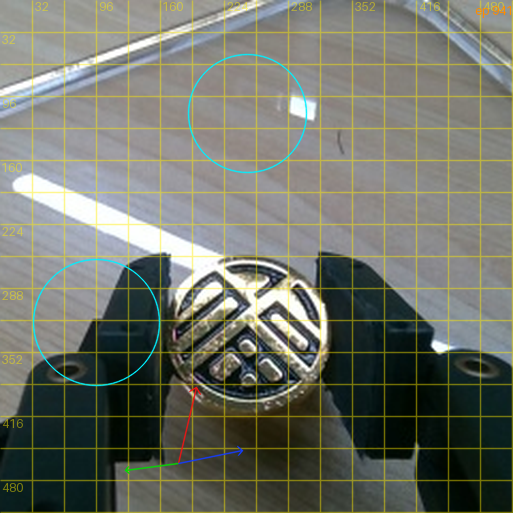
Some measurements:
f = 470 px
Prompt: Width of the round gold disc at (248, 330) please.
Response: 1.0 inches.

